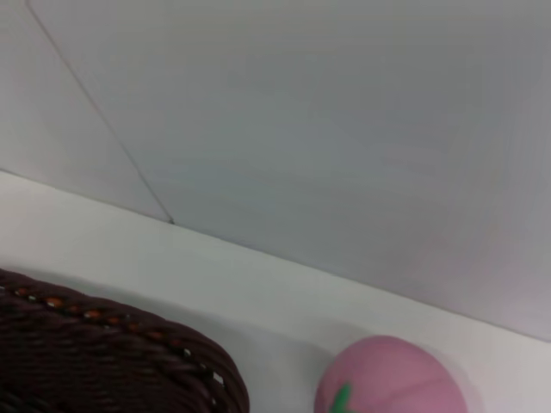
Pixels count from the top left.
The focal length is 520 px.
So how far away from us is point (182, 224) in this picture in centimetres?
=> 36.3
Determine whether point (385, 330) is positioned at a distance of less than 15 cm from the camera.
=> nope
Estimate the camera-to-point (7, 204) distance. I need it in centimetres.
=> 41.5
